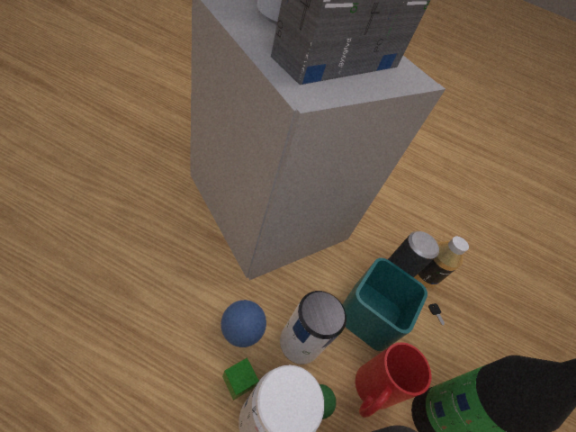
Operator: What is the distance between the jar @ 283,402 and the block @ 240,378, measured point to point, in cm? Reply in plain English.
Robot: Roughly 12.4 cm.
Operator: If I'm looking through this camera, how far away is point 39,282, in cm? Reply in plain English.
Robot: I'd say 50.0 cm.
Operator: How far off is the block @ 240,378 from whoever took this picture, in cm? Reply in plain English.
Robot: Depth: 45.0 cm.
Operator: i need the depth for the can @ 312,327
Measure in cm. Reply in plain English.
Robot: 42.5 cm, roughly.
